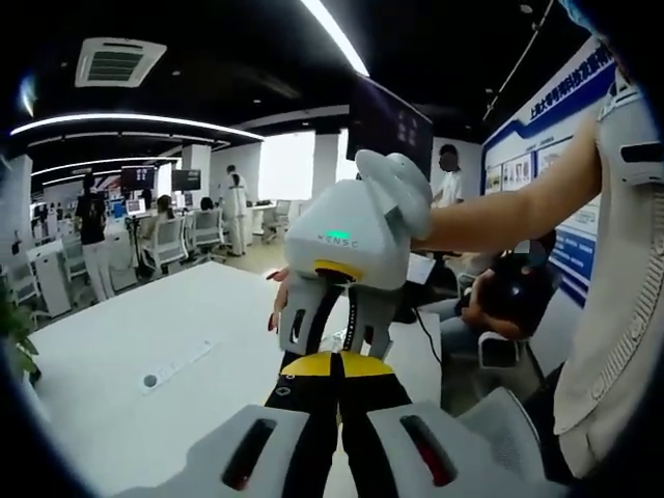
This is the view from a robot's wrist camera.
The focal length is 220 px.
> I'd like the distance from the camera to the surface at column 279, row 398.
6.4cm
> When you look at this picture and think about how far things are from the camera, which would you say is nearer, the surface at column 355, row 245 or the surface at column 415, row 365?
the surface at column 355, row 245
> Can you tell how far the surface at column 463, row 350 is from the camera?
87.7cm
